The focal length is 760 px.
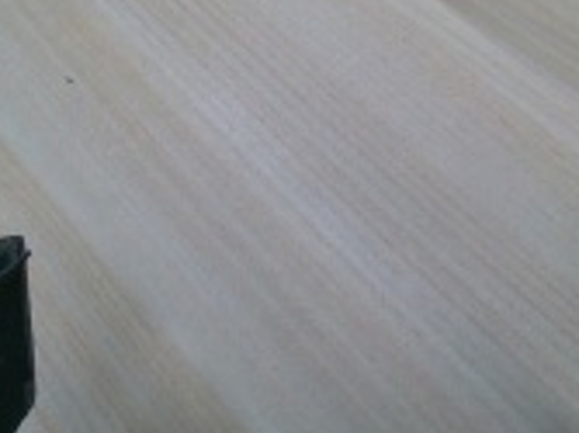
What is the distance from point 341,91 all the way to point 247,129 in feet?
0.067

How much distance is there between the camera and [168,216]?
13.4cm

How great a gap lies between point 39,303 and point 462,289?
7.1 centimetres

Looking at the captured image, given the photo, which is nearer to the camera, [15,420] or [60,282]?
[15,420]

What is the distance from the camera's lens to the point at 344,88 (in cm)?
14.9

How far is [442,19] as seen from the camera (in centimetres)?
15.8

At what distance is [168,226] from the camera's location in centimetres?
13.4

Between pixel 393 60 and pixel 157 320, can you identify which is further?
pixel 393 60

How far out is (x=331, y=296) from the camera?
0.127 meters

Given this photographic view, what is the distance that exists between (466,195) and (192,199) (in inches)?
1.95

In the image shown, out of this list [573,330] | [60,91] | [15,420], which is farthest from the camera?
[60,91]

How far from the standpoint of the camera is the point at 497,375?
0.395ft

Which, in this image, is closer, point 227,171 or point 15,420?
point 15,420

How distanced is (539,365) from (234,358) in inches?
1.93

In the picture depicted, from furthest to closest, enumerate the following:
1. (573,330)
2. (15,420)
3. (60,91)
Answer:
(60,91) → (573,330) → (15,420)

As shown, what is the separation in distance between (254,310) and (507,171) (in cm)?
5.4

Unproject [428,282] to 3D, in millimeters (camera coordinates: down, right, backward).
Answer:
(11, 24, -128)

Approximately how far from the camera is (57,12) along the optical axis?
159 mm

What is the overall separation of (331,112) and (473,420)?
6.3 centimetres

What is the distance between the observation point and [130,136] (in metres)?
0.143

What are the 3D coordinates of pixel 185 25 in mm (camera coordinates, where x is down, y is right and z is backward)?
(-40, -22, -157)

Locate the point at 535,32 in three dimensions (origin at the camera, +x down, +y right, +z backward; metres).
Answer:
(-0.038, 0.051, -0.156)

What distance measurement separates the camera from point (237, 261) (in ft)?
0.427
